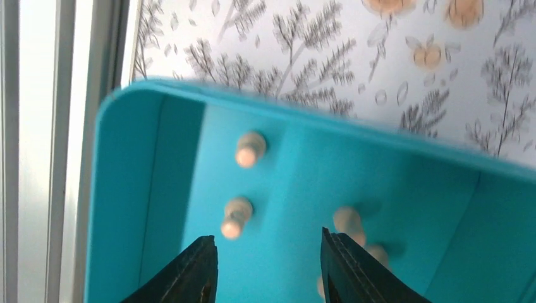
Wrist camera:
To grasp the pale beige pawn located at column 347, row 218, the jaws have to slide right.
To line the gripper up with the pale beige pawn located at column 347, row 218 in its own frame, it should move 4.2 cm to the right and 2.9 cm down.
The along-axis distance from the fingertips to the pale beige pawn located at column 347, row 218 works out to 5.5 cm.
